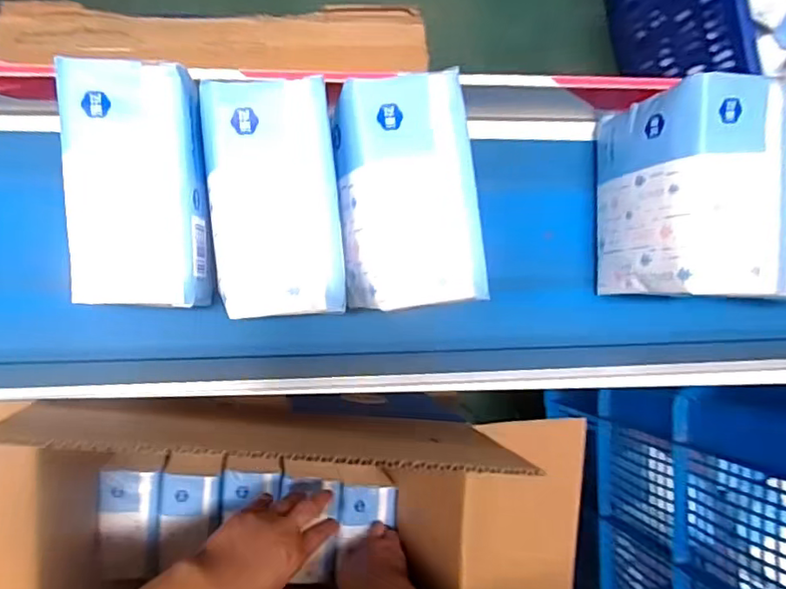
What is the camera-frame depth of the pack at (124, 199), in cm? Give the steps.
Opposite edges: (125, 59), (144, 306)
True span parallel to the image plane ~ 12.7 cm
Apparent span = sqrt((144 - 125)**2 + (306 - 59)**2) = 248 px
Focal length ~ 580 px
Depth = focal length * true span / apparent span = 580 * 12.7 / 248 = 29.7 cm
